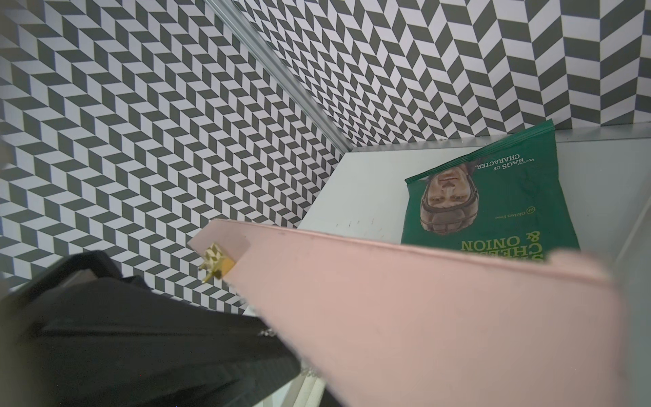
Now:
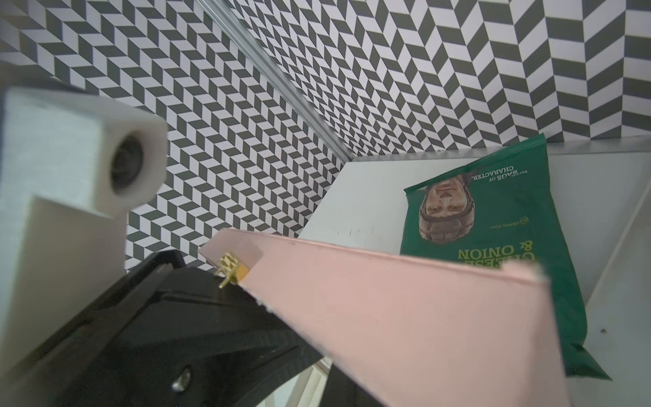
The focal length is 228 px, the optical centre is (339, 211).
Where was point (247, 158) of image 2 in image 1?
[243, 148]
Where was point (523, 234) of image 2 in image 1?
[529, 224]
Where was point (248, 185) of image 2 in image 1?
[245, 176]
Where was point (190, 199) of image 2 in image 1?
[185, 191]
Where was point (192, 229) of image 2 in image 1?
[188, 221]
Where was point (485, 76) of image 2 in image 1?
[491, 59]
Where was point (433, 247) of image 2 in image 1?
[435, 238]
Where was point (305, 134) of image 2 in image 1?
[303, 124]
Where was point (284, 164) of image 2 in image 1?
[281, 154]
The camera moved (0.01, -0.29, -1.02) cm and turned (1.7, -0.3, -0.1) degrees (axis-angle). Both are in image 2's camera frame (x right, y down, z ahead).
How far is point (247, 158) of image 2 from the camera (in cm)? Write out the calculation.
Match in image 1: (243, 148)
Lens distortion: small
With the camera's turn undone = (243, 148) rotated by (-1.7, 0.3, 0.1) degrees = (245, 155)
Disparity in y = 155 − 158 = -3 px, too small to triangulate
Depth ≈ 56.3 cm
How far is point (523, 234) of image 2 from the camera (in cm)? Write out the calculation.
Match in image 1: (529, 224)
Lens distortion: small
With the camera's turn undone = (529, 224) rotated by (-1.7, 0.3, 0.1) degrees = (531, 231)
Disparity in x = 531 − 523 = 8 px, too small to triangulate
Depth ≈ 23.9 cm
